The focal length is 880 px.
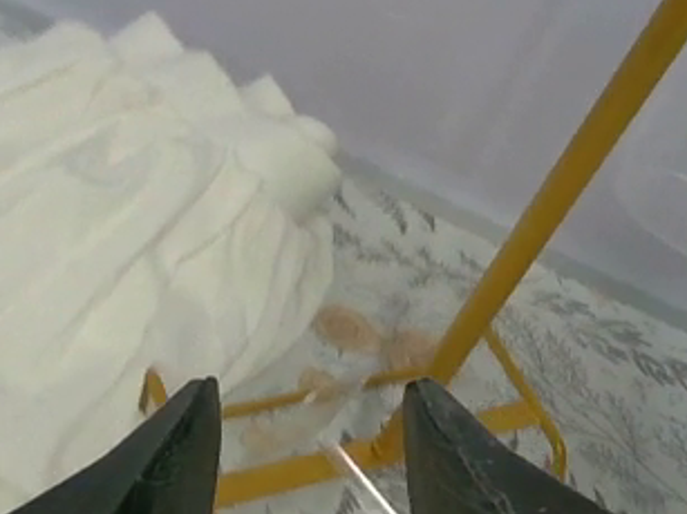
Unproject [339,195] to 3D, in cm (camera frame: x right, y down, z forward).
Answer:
(-0.3, -3.4, 49.7)

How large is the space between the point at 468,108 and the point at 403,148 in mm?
50

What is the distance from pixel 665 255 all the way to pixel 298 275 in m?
0.248

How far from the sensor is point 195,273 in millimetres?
355

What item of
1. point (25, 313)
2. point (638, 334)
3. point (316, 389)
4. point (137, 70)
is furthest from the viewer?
point (638, 334)

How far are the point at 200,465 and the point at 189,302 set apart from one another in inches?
9.12

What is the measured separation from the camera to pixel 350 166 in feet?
1.718

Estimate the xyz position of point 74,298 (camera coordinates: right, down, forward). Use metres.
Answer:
(-0.101, 0.016, 0.327)

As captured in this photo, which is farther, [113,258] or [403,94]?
[403,94]

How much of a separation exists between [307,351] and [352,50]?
190 mm

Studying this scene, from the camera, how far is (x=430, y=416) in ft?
0.404

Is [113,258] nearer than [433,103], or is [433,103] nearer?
[113,258]

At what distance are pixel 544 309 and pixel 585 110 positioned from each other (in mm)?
111

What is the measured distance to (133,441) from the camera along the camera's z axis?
11.2 centimetres

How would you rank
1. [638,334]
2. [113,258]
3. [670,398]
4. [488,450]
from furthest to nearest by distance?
[638,334] > [670,398] > [113,258] > [488,450]

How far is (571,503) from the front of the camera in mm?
92

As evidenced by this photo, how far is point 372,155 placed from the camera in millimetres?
538

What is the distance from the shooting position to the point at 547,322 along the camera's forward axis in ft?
1.555

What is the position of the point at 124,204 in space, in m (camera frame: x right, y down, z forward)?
(-0.089, -0.021, 0.356)

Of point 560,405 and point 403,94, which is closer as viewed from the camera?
point 560,405

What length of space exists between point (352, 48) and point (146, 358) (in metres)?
0.248

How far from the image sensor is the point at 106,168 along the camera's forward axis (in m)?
0.366

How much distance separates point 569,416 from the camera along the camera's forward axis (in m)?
0.429
